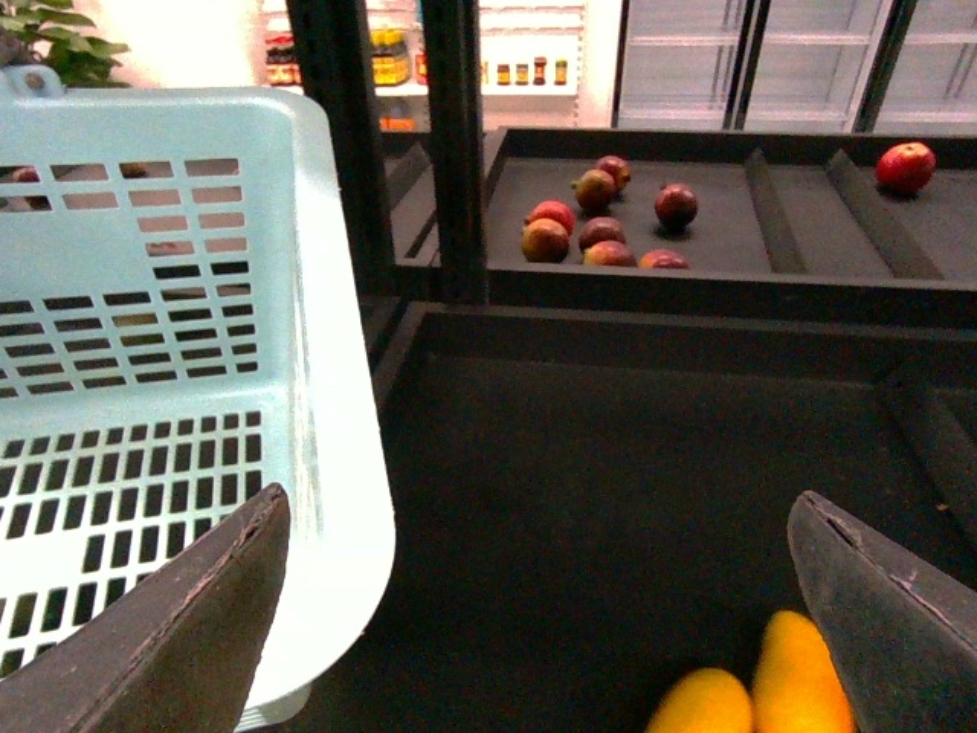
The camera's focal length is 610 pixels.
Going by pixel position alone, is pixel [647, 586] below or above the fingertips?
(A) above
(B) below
(B)

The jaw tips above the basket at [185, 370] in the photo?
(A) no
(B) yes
(A)

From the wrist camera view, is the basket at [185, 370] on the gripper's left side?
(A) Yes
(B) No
(A)

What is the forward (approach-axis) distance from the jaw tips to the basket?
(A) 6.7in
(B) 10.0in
(B)

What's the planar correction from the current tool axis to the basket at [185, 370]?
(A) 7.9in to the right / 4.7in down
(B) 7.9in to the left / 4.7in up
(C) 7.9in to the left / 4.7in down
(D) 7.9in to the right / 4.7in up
(C)

